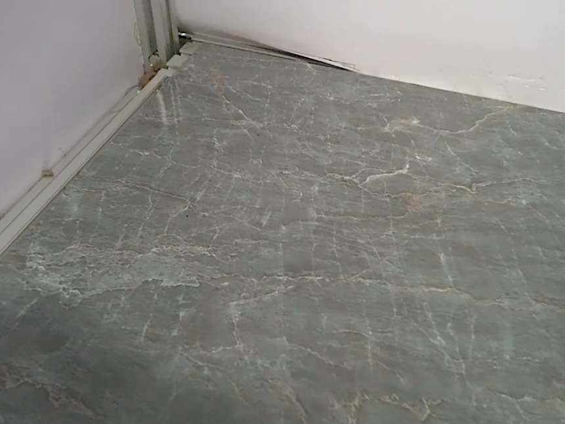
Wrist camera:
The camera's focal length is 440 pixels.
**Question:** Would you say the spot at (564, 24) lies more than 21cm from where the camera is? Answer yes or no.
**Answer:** Yes.

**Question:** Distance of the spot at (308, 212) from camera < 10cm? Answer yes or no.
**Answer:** No.

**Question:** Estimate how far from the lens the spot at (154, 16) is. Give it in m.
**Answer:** 0.413m.

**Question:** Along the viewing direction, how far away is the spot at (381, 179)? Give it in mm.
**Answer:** 313mm.

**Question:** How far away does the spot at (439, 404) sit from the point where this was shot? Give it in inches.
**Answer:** 8.0in.

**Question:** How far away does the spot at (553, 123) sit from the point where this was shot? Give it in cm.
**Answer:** 37.3cm.

